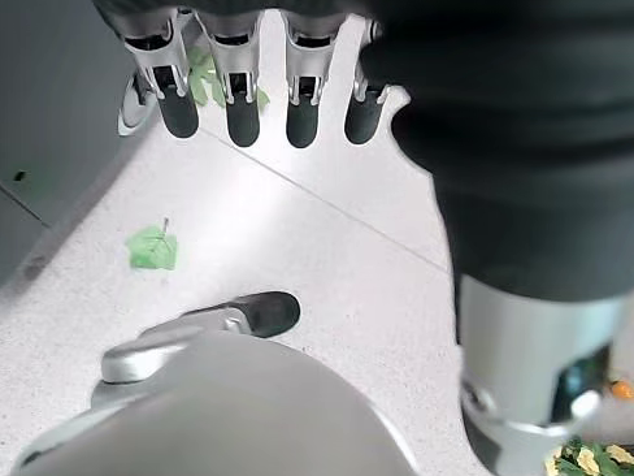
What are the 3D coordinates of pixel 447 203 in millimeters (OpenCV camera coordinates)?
(23, -6, 73)

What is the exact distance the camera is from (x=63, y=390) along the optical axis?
1.754 feet

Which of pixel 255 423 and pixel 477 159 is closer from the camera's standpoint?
pixel 477 159

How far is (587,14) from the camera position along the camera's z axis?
0.154 feet

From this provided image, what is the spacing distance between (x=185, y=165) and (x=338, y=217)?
0.899 feet

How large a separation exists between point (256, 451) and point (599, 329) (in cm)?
10.8

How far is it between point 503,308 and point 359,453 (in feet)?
0.346

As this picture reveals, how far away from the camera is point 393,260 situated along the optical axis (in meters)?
0.721

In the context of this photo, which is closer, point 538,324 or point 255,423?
point 538,324

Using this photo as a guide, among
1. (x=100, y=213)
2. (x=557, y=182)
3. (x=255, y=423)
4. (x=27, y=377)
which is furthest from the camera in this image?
(x=100, y=213)

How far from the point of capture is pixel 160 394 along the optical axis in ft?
0.505

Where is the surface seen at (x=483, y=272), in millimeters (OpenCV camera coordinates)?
(30, 6, 74)

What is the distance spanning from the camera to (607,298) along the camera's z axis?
0.069 meters

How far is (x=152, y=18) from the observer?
0.112m

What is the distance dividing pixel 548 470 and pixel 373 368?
329 mm

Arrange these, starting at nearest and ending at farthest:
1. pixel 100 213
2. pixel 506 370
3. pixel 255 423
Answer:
pixel 506 370
pixel 255 423
pixel 100 213

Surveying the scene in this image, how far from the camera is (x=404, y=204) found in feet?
2.494

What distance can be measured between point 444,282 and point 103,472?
69.1 cm

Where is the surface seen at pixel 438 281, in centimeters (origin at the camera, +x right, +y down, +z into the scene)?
(21.6, 7.9, 73.6)

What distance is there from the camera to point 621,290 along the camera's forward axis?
0.068 metres

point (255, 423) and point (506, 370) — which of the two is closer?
point (506, 370)

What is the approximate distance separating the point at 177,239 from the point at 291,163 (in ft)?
0.784

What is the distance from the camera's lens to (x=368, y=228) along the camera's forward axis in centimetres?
72.6
